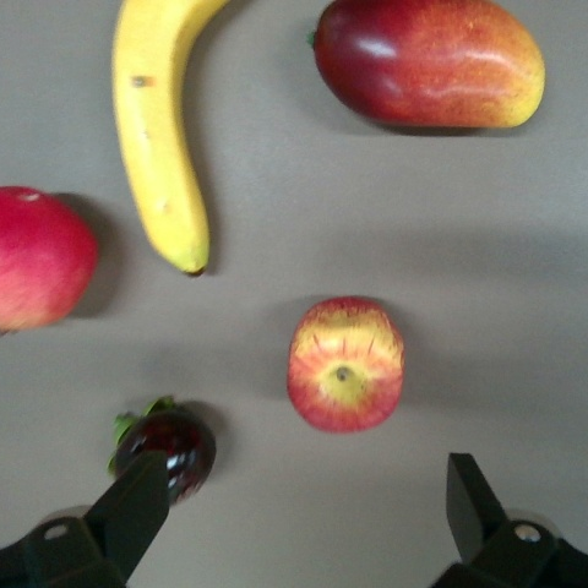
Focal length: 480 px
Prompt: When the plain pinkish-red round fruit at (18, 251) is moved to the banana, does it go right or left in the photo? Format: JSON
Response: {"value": "right"}

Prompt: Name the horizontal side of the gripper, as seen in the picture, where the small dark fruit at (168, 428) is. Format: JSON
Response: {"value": "left"}

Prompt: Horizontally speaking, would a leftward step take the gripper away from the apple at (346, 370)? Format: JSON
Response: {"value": true}

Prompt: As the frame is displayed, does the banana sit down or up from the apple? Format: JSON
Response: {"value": "up"}

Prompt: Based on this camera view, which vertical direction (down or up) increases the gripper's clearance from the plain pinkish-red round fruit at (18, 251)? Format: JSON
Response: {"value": "down"}

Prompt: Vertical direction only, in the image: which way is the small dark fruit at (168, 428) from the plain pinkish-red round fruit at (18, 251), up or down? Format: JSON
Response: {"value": "down"}

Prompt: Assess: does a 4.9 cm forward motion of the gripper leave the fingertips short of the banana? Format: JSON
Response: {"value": true}

